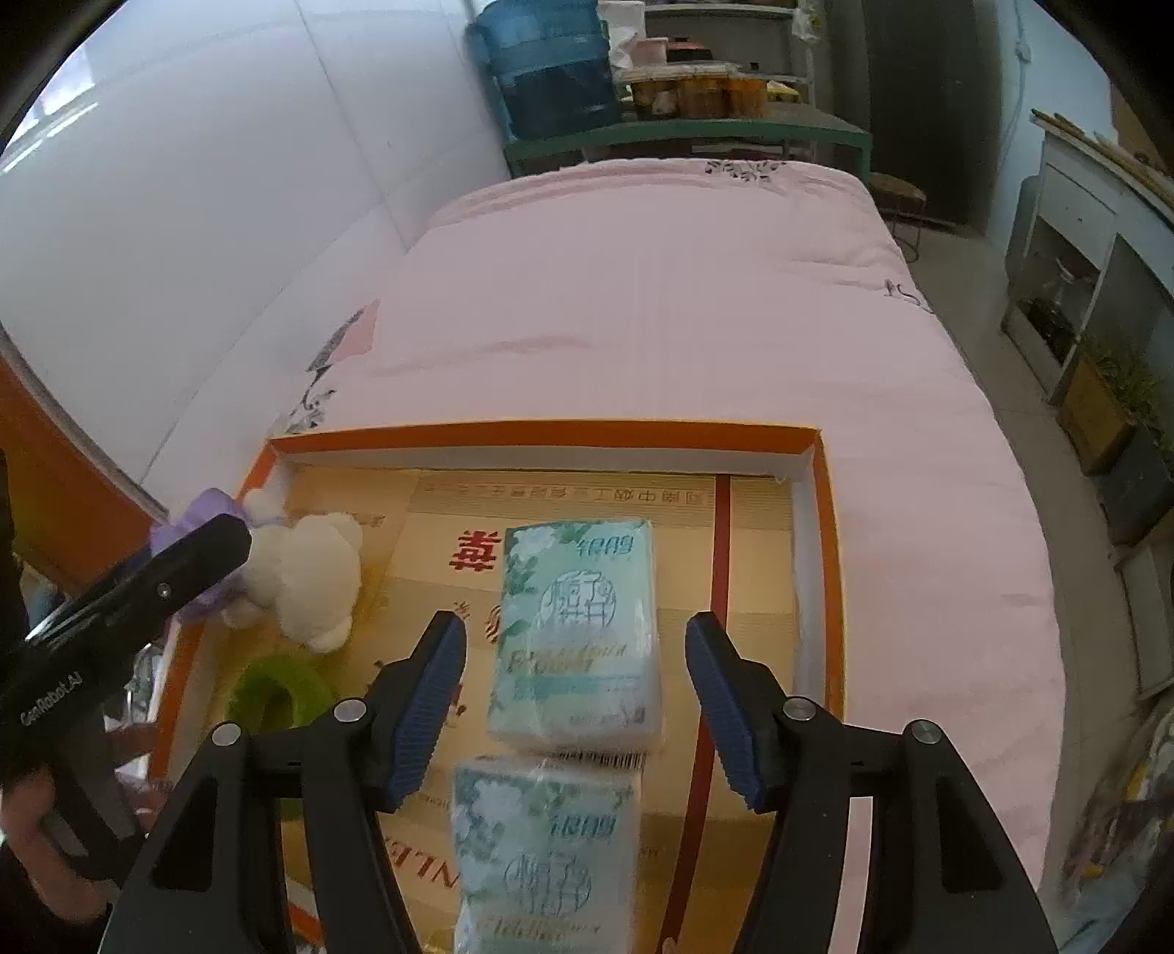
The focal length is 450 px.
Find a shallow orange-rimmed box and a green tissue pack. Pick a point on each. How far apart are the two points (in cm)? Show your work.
Shallow orange-rimmed box: at (544, 435), depth ≈ 18.8 cm
Green tissue pack: at (577, 624), depth ≈ 13.5 cm
Gap in the image plane ≈ 6.7 cm
Depth gap = 18.8 − 13.5 = 5.3 cm
Distance = √(gap in the image plane² + depth gap²) = √(6.7² + 5.3²) = 8.5 cm
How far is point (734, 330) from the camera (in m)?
0.243
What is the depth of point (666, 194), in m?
0.370
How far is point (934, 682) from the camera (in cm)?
12.1
